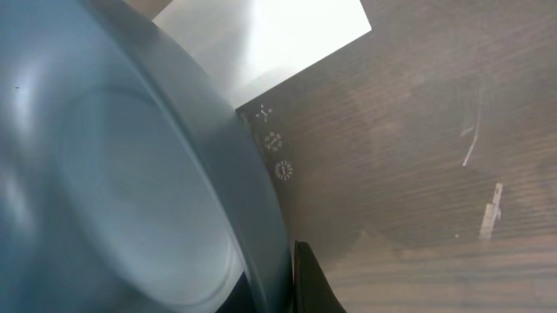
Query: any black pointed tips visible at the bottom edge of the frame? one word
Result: Yes
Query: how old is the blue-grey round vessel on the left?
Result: Can't tell its age from the photo.
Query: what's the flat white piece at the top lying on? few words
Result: a brown, scuffed surface
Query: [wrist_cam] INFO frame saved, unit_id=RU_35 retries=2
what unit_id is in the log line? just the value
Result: RU_35
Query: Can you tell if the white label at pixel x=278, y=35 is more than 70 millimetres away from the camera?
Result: Yes
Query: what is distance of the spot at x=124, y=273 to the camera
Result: About 160 millimetres
